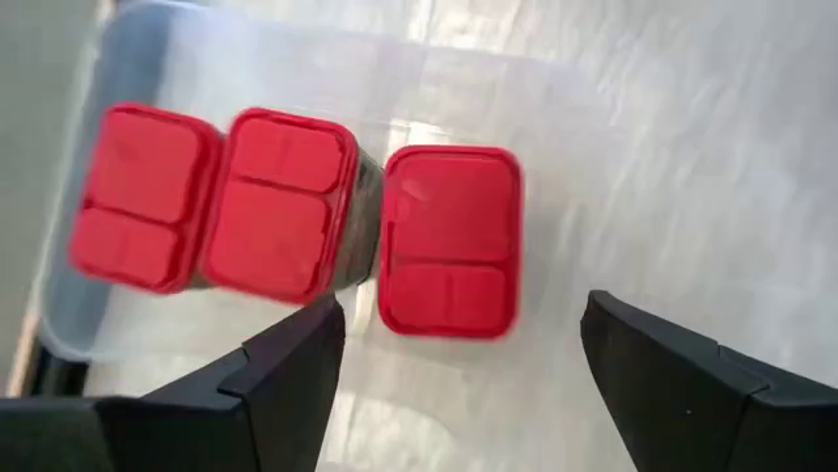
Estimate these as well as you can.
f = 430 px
(1) Shift the hand to face the red spice box seen at (292, 231): how much over and up or down in mm?
Solution: left by 55mm and up by 9mm
(2) How far forward until the jaws are level with the red plastic-lidded box seen at (452, 184) in mm?
Solution: 44mm
(3) I'd like the distance from the camera to the red spice box seen at (292, 231). (in mm)
Solution: 144mm
(4) Move the jaws to point at the red plastic-lidded box seen at (452, 184): how far each way in mm?
Solution: left by 0mm and up by 24mm
